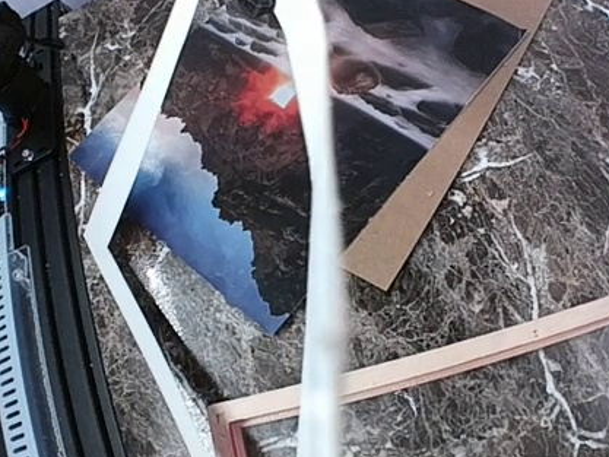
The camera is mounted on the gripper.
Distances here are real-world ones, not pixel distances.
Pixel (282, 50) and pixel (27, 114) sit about 11.9 inches from each other.
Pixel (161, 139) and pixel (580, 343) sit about 16.2 inches from each other.
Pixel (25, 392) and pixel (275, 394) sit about 9.4 inches from each other.
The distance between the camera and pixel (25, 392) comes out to 15.3 inches.
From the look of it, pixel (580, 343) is 13.1 inches from the camera.
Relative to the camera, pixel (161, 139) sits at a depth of 18.5 inches.
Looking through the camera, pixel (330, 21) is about 19.7 inches away.
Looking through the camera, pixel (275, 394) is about 13.7 inches away.
